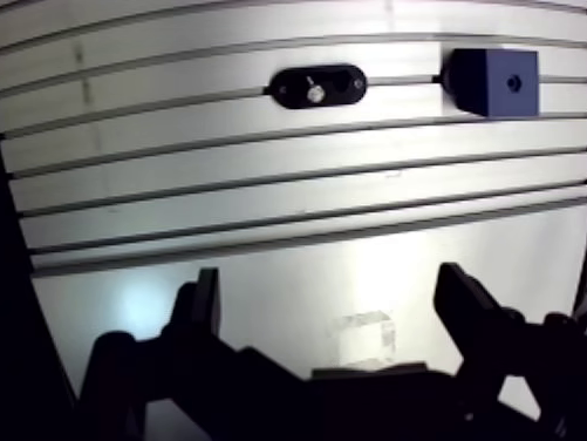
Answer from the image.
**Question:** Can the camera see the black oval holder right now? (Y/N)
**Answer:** Y

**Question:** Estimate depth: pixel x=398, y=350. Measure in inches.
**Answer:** 24.0

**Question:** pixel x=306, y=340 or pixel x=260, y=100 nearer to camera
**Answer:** pixel x=260, y=100

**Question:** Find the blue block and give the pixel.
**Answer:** x=495, y=79

